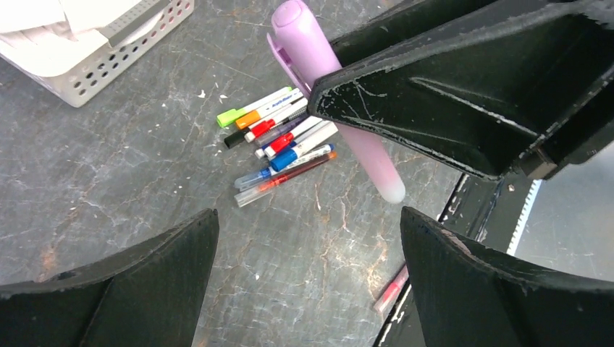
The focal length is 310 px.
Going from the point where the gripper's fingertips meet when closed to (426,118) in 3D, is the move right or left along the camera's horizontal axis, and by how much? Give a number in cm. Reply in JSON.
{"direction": "right", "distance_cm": 4.6}

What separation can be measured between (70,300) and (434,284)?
3.94 inches

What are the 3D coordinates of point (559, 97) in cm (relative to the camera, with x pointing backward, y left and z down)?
(-10.2, -8.2, -2.5)

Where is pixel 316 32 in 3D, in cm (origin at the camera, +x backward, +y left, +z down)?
(-10.4, -0.2, -4.7)

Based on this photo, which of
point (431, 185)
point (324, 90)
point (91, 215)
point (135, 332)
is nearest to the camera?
point (135, 332)

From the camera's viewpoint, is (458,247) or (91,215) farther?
(91,215)

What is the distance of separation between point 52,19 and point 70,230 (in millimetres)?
196

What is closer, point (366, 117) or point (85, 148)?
point (366, 117)

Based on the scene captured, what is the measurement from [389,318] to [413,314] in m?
0.034

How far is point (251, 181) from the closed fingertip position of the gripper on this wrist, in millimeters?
227

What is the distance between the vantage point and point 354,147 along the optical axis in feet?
0.473

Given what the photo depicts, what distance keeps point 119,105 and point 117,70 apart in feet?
0.125

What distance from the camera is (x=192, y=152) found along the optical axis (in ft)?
1.186

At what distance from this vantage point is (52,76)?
261 mm

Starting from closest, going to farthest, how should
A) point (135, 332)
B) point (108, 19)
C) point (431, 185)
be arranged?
1. point (135, 332)
2. point (108, 19)
3. point (431, 185)

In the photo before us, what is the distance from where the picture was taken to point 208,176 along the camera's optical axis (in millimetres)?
360

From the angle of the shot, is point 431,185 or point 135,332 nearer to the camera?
point 135,332

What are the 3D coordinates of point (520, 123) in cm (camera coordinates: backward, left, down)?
(-11.1, -7.5, -1.8)

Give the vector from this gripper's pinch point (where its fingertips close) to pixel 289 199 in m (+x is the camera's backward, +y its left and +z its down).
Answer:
(-0.234, 0.025, 0.012)

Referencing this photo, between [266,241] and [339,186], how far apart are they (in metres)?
0.118

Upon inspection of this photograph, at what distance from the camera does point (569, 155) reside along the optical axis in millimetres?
112

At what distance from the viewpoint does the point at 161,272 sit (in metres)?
0.093

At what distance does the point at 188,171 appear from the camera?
1.164 ft

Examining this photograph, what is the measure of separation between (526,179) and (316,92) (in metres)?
0.535

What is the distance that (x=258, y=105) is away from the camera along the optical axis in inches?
15.46

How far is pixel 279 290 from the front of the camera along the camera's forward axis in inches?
13.88

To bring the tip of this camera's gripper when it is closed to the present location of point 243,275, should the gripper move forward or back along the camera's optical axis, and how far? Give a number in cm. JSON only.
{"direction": "forward", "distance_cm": 19.6}
